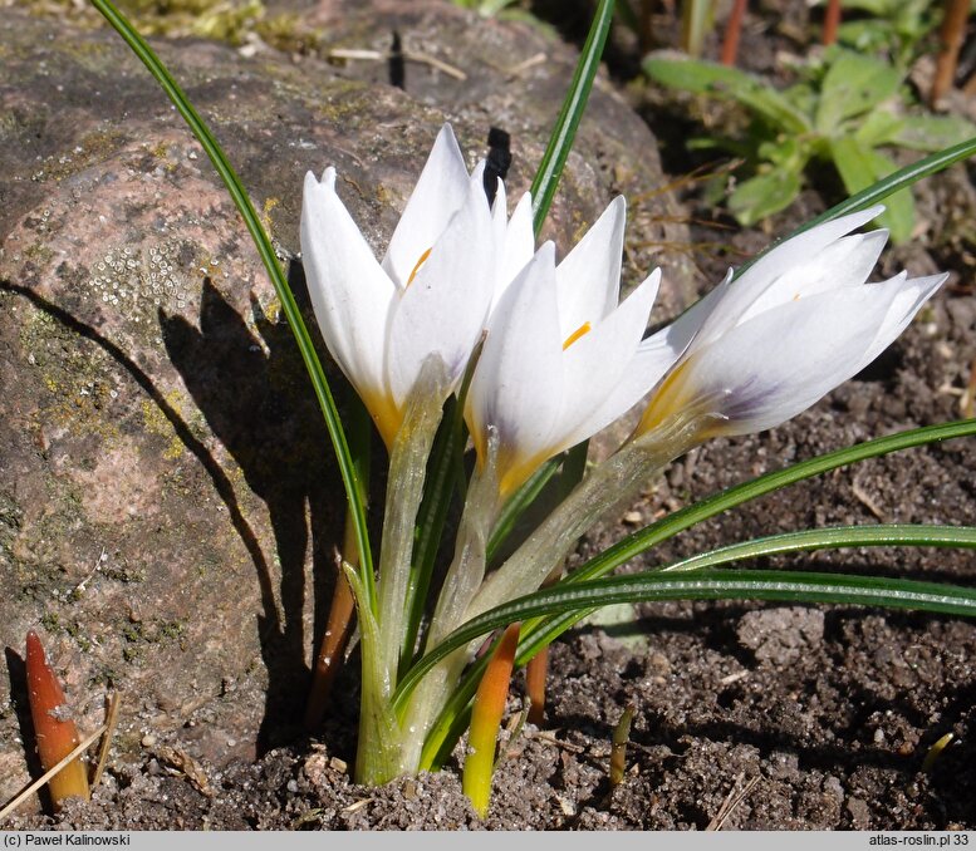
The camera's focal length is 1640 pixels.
> What's the camera's distance to the spot at (x=83, y=599)? Use a full sentence.
From the viewpoint of this photo, the spot at (x=83, y=599) is 0.201 m away.
> How far is the grass-like leaf seen at (x=758, y=491) from where the picture was taken? Use a full sentence.
In camera coordinates, the grass-like leaf seen at (x=758, y=491) has a depth of 0.193 m.
> Estimate how far from the lens the flower stem seen at (x=405, y=508) is. Use a full sentence.
The depth of the flower stem seen at (x=405, y=508) is 0.188 m.
> The white crocus flower seen at (x=405, y=280) is how far from the camera? Use a full sentence.
The estimated depth of the white crocus flower seen at (x=405, y=280) from the camera is 0.185 m.
> Camera distance of the spot at (x=97, y=339)? Use a full sentence.
The distance from the camera to the spot at (x=97, y=339) is 0.203 m.
> Could you estimate how far the spot at (x=727, y=379) is from the camera? Use a full sentence.
The spot at (x=727, y=379) is at a depth of 0.179 m.
> For this image, is the spot at (x=357, y=106) less than 0.6 m away from the camera?
Yes
